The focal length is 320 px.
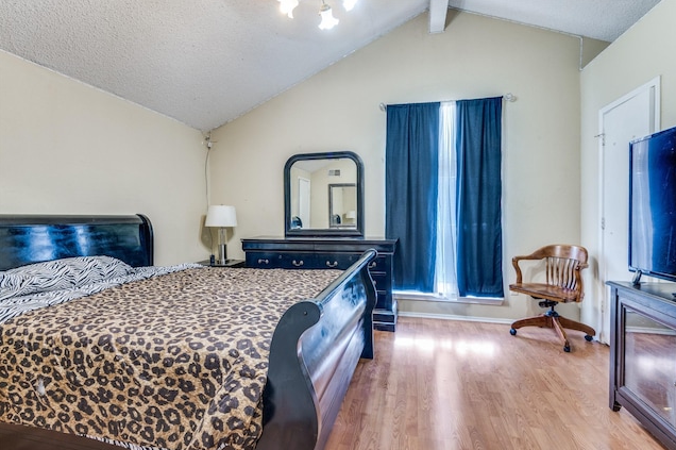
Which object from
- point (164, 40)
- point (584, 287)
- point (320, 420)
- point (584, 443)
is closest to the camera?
point (320, 420)

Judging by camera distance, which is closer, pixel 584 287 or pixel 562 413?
pixel 562 413

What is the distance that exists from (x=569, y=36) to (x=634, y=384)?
3.23 meters

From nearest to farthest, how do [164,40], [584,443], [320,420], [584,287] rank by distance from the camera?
[320,420] → [584,443] → [164,40] → [584,287]

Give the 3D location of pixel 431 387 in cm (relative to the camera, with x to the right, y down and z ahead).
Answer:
(62, 109, 217)

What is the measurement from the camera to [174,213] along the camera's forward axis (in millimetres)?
3657

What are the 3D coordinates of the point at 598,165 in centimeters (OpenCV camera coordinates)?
(238, -54, 295)

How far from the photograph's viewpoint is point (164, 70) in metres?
2.90

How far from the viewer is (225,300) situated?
1.76m

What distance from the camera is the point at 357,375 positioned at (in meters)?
2.35

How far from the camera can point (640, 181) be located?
1.85 metres

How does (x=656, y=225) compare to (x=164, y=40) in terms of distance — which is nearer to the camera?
(x=656, y=225)

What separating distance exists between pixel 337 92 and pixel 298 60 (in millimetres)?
575

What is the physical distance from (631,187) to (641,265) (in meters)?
0.46

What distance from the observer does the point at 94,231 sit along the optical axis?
8.61 ft

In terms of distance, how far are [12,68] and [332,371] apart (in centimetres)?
289

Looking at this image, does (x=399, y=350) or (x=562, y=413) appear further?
(x=399, y=350)

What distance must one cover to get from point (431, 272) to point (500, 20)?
9.07ft

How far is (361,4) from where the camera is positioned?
9.95 feet

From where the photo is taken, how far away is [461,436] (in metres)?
1.69

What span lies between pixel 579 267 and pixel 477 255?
2.87ft

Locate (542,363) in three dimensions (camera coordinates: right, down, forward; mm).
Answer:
(1591, 1075, 2519)

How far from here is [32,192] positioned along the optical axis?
2327mm
